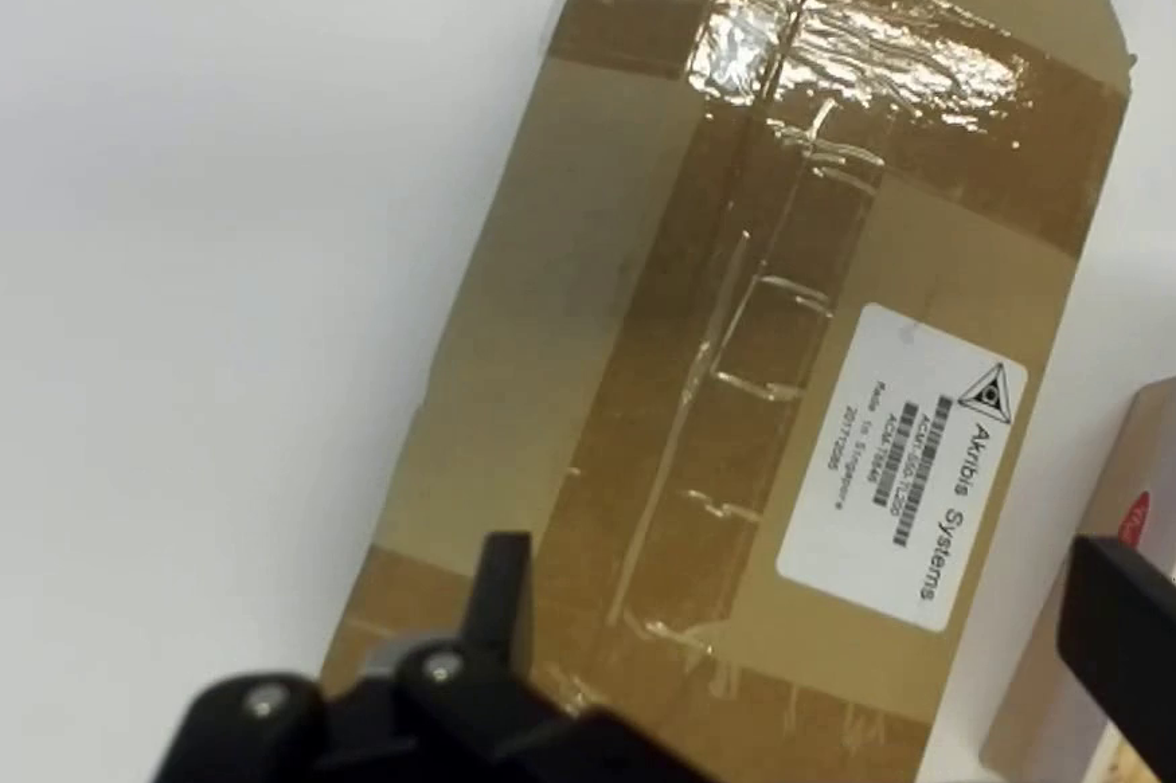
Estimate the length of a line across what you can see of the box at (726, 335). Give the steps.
Actual size ≈ 15.8 cm
Edge pixels: (474, 256), (1021, 428)
Apparent size = √((1021 − 474)² + (428 − 256)²) = 573 px
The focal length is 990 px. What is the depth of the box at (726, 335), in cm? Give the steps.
Depth = focal length × actual size ÷ apparent size = 990 × 15.8 ÷ 573 = 27.3 cm
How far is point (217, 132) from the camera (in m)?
0.322
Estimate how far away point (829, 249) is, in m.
0.267
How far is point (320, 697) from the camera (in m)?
0.109
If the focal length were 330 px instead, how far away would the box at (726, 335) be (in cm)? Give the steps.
Depth = focal length × actual size ÷ apparent size = 330 × 15.8 ÷ 573 = 9.1 cm
